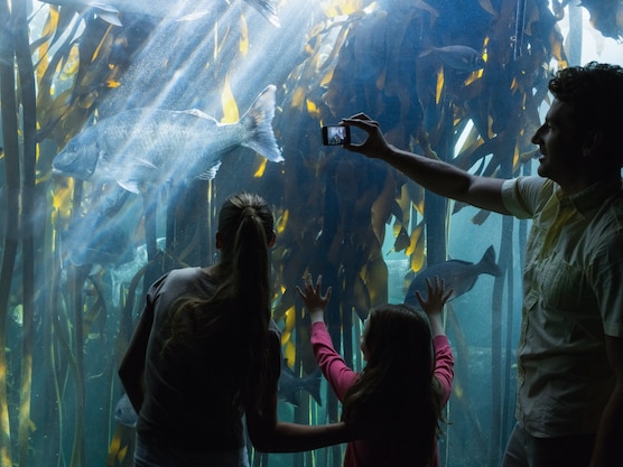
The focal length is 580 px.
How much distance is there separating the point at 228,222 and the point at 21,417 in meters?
3.49

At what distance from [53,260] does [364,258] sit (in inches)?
101

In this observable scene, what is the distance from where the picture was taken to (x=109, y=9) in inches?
144

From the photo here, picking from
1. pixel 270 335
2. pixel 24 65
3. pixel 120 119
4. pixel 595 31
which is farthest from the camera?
pixel 595 31

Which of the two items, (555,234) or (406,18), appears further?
(406,18)

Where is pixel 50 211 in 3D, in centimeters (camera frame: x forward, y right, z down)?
(465, -208, -18)

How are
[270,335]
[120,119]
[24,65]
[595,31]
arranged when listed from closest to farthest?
1. [270,335]
2. [120,119]
3. [24,65]
4. [595,31]

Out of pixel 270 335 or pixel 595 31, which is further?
pixel 595 31

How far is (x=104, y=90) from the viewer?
4.16 m

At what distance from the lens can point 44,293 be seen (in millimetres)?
4785

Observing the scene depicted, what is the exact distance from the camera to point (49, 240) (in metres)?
4.74

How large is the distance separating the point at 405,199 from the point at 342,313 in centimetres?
104

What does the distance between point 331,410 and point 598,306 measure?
2926 millimetres

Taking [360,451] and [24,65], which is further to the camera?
[24,65]

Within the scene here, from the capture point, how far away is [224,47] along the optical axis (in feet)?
13.5

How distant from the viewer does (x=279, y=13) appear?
4.09 meters

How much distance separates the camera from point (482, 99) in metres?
4.42

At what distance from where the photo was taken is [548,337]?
5.44ft

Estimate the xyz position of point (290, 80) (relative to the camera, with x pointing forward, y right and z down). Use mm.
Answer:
(4238, -151, -1124)

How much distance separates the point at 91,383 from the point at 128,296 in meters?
1.88

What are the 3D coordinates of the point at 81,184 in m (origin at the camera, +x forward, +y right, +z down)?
(4.38, -1.73, -0.37)

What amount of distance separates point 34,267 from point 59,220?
47 centimetres

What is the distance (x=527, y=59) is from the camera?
4537 mm
